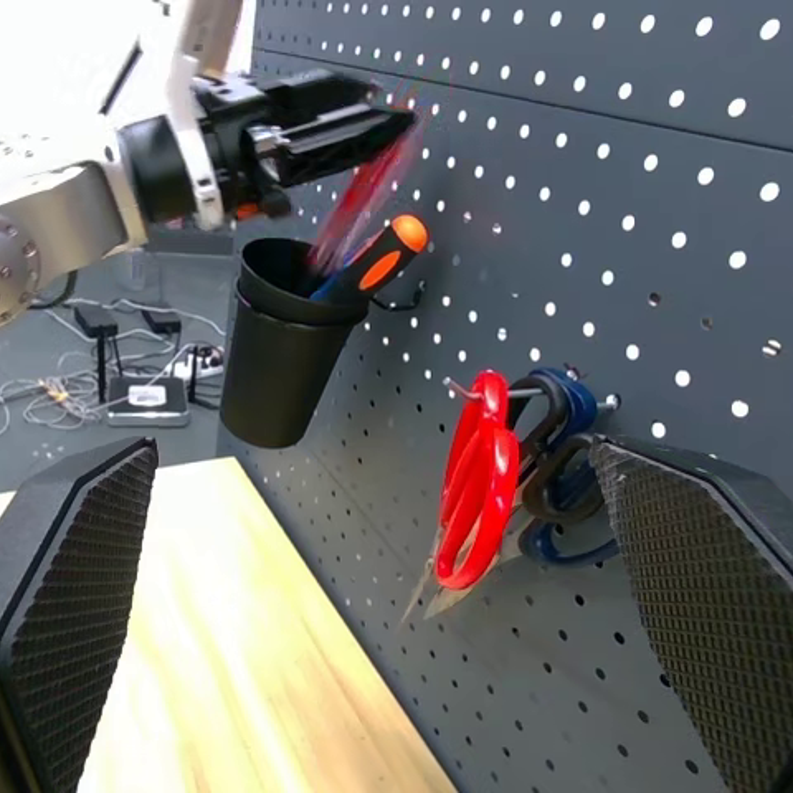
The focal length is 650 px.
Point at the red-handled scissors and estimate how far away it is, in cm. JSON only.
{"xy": [479, 479], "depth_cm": 23.2}
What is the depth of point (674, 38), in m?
0.230
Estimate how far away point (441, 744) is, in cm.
41.2
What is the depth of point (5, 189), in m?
0.266
